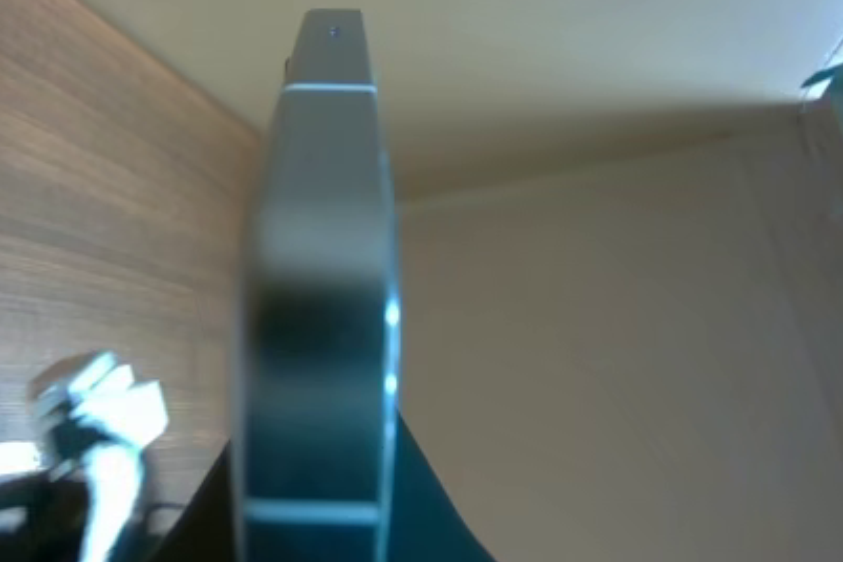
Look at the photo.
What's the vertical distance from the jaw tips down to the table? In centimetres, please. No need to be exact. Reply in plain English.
To bring its tips level with the table, the hand must descend 33 centimetres.
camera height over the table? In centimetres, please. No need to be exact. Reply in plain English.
The camera is 37 centimetres above the table.
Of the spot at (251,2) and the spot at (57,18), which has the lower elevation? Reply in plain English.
The one that's lower is the spot at (57,18).
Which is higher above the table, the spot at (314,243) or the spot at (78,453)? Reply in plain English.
The one that's higher is the spot at (314,243).
